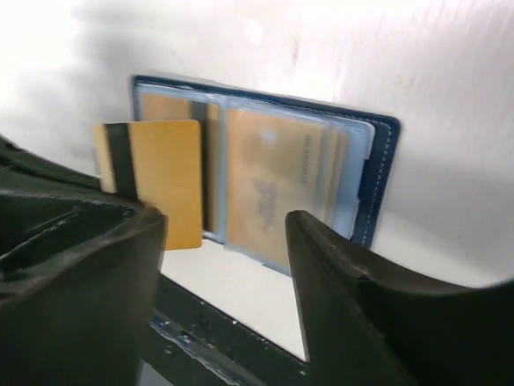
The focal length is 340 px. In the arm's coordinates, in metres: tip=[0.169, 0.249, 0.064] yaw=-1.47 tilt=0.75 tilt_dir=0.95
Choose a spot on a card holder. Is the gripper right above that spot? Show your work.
Card holder: pixel (282, 155)
Going straight down, the gripper lands at: (272, 185)
Error right in the image ~ 0.005 m
Error up in the image ~ 0.018 m
Image right, in the arm's axes = (cos(yaw), sin(yaw)) = (cos(-1.47), sin(-1.47)) = (0.101, -0.995)
Image up, in the arm's axes = (-sin(yaw), cos(yaw)) = (0.995, 0.101)
Move = error right * image right + error up * image up = 0.005 * (0.101, -0.995) + 0.018 * (0.995, 0.101) = (0.018, -0.003) m
New position = tip + move = (0.169, 0.249) + (0.018, -0.003) = (0.187, 0.246) m
Distance to move = sqrt(0.018**2 + (-0.003)**2) = 0.018 m
Lined up (within 0.02 m)? 0.018 < 0.02, so yes
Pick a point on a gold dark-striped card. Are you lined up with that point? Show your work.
Gold dark-striped card: pixel (148, 159)
Going straight down, the gripper lands at: (272, 185)
Error right in the image ~ -0.056 m
Error up in the image ~ 0.013 m
Image right, in the arm's axes = (cos(yaw), sin(yaw)) = (cos(-1.47), sin(-1.47)) = (0.101, -0.995)
Image up, in the arm's axes = (-sin(yaw), cos(yaw)) = (0.995, 0.101)
Move = error right * image right + error up * image up = -0.056 * (0.101, -0.995) + 0.013 * (0.995, 0.101) = (0.007, 0.057) m
New position = tip + move = (0.169, 0.249) + (0.007, 0.057) = (0.176, 0.306) m
Distance to move = sqrt(0.007**2 + 0.057**2) = 0.057 m
Lined up (within 0.02 m)? 0.057 >= 0.02, so no
